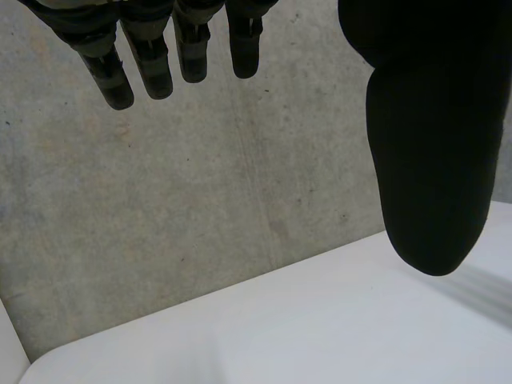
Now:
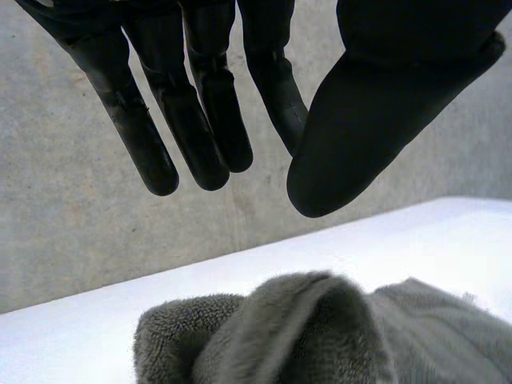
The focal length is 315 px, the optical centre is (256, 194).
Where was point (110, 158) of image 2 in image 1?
[157, 199]
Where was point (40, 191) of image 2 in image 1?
[102, 235]
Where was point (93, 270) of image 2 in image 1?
[151, 296]
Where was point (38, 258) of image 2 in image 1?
[106, 290]
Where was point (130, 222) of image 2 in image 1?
[179, 253]
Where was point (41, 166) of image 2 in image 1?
[100, 213]
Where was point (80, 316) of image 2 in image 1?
[149, 343]
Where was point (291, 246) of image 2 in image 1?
[324, 263]
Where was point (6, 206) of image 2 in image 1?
[76, 250]
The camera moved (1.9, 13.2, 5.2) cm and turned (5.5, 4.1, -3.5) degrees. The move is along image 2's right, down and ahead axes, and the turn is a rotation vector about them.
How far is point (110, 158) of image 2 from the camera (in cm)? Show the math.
Same point in image 1: (157, 199)
Lens distortion: small
Without the rotation = (157, 199) rotated by (-5.5, -4.1, 3.5) degrees = (130, 223)
Disparity in y = 223 - 158 = 65 px
Pixels from centre = 223 - 194 = 29 px
Depth = (focal length · move down - pixels from centre · move ahead) / disparity = (315 · 13.2 - 29 · 5.2) / 65 = (4158 - 150.8) / 65 = 4007.2 / 65 = 61.6 cm
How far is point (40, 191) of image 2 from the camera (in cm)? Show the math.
Same point in image 1: (102, 235)
Lens distortion: small
Without the rotation = (102, 235) rotated by (-5.5, -4.1, 3.5) degrees = (67, 258)
Disparity in y = 258 - 191 = 67 px
Pixels from centre = 258 - 194 = 64 px
Depth = (focal length · move down - pixels from centre · move ahead) / disparity = (315 · 13.2 - 64 · 5.2) / 67 = (4158 - 332.8) / 67 = 3825.2 / 67 = 57.1 cm
